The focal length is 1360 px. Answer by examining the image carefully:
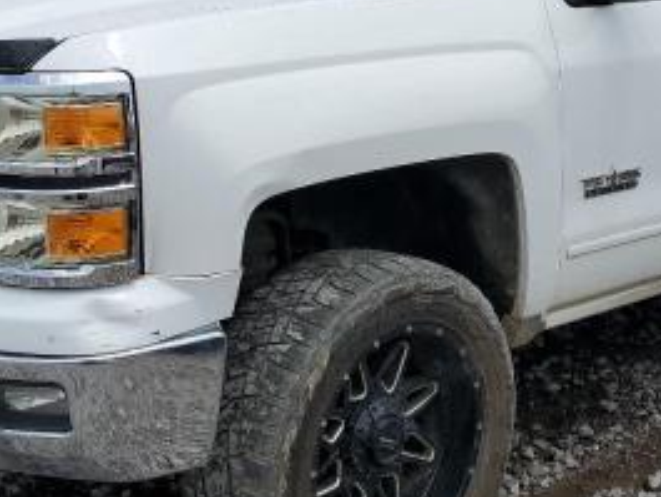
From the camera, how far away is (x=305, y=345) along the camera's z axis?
284 centimetres

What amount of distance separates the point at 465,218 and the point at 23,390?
124 cm

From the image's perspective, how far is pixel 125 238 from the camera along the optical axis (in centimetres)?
262

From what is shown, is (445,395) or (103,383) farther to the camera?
(445,395)

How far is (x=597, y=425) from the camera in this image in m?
4.33

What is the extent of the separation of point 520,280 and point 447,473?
0.51 m

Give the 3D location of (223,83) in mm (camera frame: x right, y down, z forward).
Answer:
(-212, -326, 2698)

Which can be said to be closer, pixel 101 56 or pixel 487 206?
pixel 101 56

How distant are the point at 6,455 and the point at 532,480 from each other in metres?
1.75

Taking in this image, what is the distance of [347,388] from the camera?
3054 millimetres

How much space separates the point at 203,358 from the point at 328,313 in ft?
1.03

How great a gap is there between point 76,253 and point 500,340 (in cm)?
111

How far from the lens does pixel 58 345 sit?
2.58 m

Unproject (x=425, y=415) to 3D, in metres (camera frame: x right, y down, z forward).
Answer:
(0.23, 0.39, 3.25)

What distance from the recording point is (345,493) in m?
3.11

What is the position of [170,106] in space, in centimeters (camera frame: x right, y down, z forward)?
(-31, -27, 262)

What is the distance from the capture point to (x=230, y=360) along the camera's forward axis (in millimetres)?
2875

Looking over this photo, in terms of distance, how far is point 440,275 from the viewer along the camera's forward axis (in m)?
3.10

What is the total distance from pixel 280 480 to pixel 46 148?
829mm

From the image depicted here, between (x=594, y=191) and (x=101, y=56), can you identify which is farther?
(x=594, y=191)

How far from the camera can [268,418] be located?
9.19 ft
